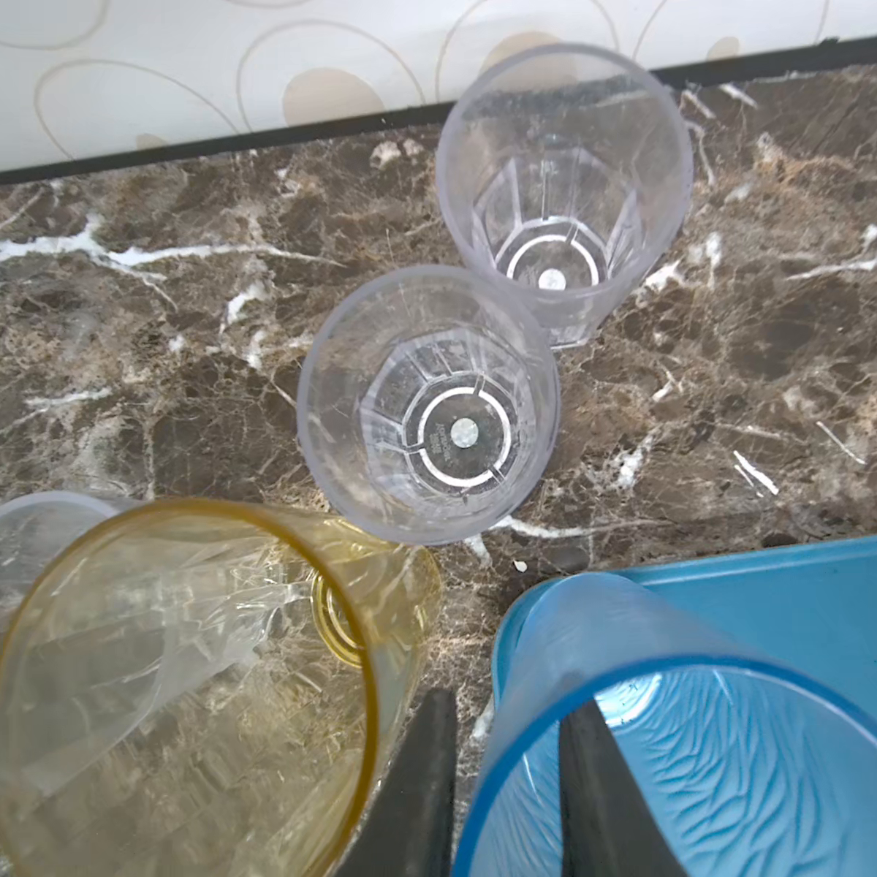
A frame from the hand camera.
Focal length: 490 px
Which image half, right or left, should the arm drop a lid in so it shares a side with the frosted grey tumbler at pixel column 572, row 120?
right
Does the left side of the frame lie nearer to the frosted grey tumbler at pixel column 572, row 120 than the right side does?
no
